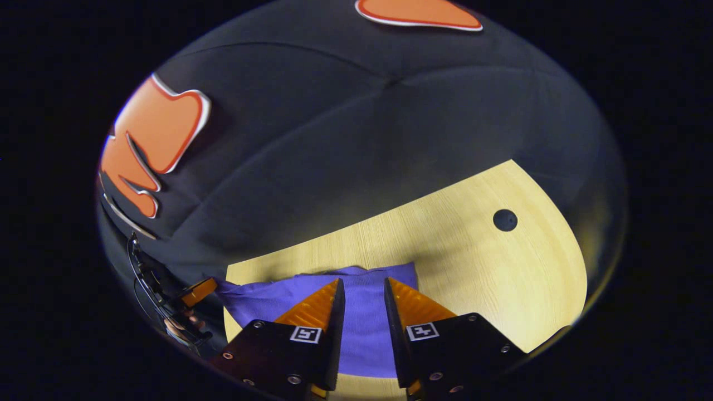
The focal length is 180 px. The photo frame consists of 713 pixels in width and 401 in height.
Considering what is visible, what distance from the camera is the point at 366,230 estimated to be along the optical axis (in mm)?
412

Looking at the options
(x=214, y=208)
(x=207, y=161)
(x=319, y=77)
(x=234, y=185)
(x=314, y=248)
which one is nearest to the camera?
(x=319, y=77)

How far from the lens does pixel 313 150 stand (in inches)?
7.72

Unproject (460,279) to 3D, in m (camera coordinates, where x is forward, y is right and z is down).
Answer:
(0.252, 0.181, 0.146)

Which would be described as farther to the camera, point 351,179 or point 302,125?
point 351,179

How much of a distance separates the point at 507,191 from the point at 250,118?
0.471 m

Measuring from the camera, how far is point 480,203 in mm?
316

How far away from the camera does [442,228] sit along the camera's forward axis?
0.331 meters

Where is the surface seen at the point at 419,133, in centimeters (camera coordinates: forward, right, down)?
(20.4, 8.0, -10.7)

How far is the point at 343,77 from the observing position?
0.121m

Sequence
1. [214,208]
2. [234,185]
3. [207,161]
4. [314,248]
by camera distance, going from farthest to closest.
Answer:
[314,248]
[214,208]
[234,185]
[207,161]

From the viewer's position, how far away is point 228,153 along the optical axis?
157 millimetres

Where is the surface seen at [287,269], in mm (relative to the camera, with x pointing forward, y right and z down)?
(441, -194, 201)

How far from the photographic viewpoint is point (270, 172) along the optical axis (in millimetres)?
208

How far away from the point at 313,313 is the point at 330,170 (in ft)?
0.641

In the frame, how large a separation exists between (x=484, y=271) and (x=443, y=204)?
0.185 m

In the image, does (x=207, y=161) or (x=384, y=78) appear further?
(x=207, y=161)

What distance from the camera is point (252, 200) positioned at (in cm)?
24.6

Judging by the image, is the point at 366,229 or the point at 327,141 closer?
the point at 327,141

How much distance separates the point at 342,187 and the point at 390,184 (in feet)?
0.281

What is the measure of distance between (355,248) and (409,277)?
0.146m

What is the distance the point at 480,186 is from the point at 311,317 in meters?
0.417

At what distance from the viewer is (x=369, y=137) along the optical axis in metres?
0.198
